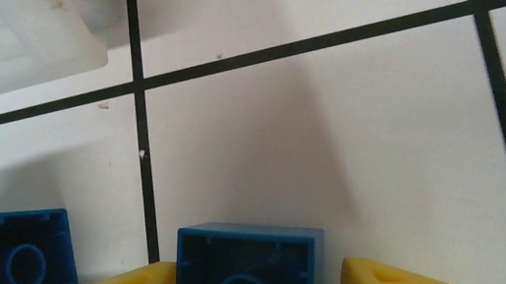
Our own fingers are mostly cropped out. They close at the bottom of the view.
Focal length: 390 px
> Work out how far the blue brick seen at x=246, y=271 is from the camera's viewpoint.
I'd say 8.9 centimetres.
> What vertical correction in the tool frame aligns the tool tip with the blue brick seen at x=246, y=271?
Roughly 0.5 centimetres up.
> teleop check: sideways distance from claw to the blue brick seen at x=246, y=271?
Roughly 0.3 centimetres to the left for the blue brick seen at x=246, y=271.
